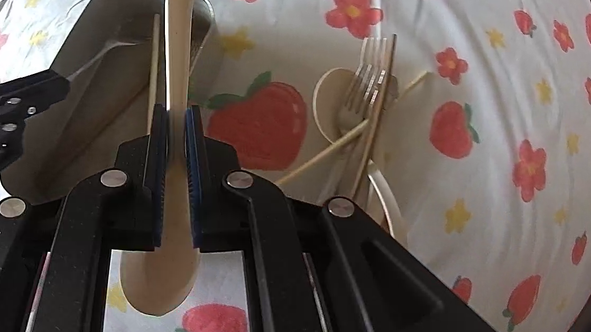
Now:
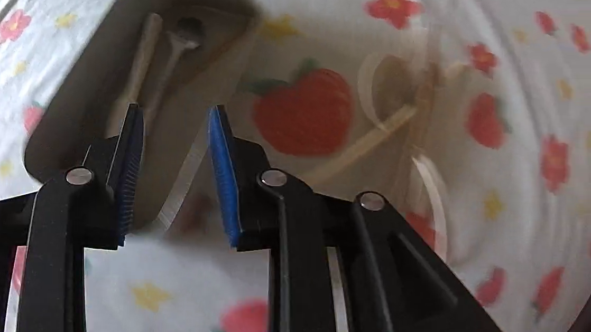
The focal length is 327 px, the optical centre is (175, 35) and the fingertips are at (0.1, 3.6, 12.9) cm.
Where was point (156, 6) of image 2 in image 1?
[115, 25]
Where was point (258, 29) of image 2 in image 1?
[214, 44]
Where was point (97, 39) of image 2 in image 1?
[64, 58]
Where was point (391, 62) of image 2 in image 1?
[348, 73]
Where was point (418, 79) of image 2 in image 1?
[377, 90]
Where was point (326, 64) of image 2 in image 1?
[282, 77]
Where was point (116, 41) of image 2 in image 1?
[81, 60]
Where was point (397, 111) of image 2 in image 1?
[354, 124]
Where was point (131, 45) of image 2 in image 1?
[94, 63]
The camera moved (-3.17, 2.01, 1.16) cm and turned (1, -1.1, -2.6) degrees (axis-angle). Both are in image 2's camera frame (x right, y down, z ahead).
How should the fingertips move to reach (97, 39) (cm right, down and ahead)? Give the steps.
In image 1: (64, 58)
Lens distortion: too large to triangulate
Depth by eye ≈ 26.1 cm
Right of the camera ≈ -6.4 cm
Down from the camera ≈ 0.3 cm
Offset = (right, down, depth) − fingertips = (-6.4, 0.3, 26.1) − (0.1, 3.6, 12.9) = (-6.5, -3.3, 13.2) cm
Between the fingers? no
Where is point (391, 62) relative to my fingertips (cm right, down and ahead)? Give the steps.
In image 1: (348, 73)
Lens distortion: too large to triangulate
Depth by eye ≈ 20.4 cm
Right of the camera ≈ 16.0 cm
Down from the camera ≈ 1.9 cm
Offset = (right, down, depth) − fingertips = (16.0, 1.9, 20.4) − (0.1, 3.6, 12.9) = (15.9, -1.7, 7.5) cm
Between the fingers? no
